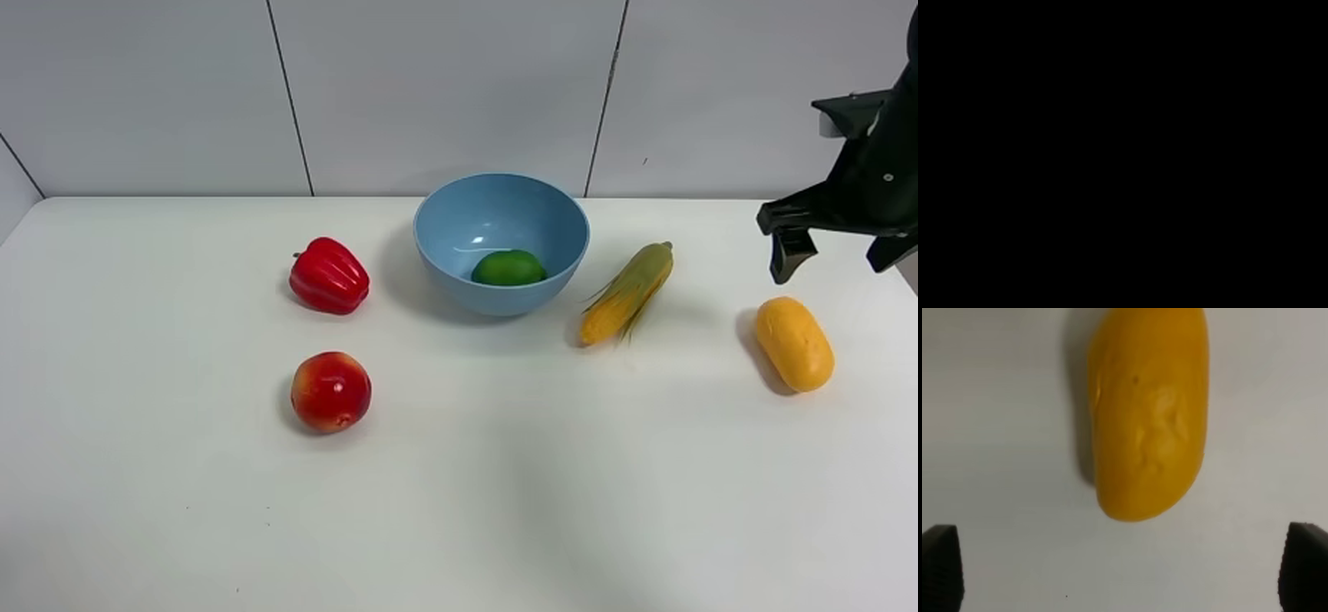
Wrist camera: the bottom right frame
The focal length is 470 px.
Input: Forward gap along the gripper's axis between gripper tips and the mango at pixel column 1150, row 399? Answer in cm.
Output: 10.7
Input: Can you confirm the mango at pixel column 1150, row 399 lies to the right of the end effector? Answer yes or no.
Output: yes
